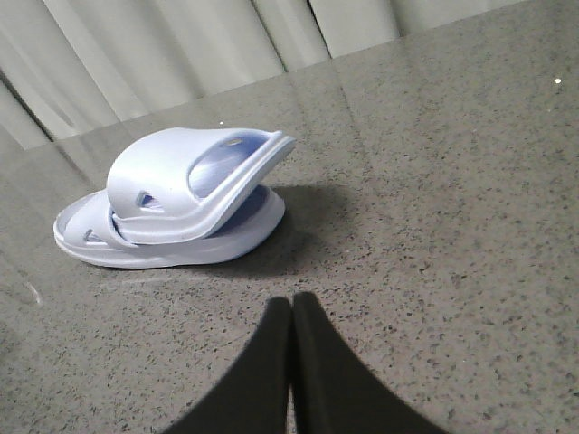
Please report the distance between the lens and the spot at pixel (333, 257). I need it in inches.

Its depth is about 11 in.

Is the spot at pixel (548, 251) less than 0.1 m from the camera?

no

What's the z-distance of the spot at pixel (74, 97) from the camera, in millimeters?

I'd say 836 mm.

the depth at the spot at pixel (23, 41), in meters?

0.78 m from the camera.

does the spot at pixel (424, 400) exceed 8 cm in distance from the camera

yes

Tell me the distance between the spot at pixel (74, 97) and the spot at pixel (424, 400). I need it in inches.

Looks like 33 in.

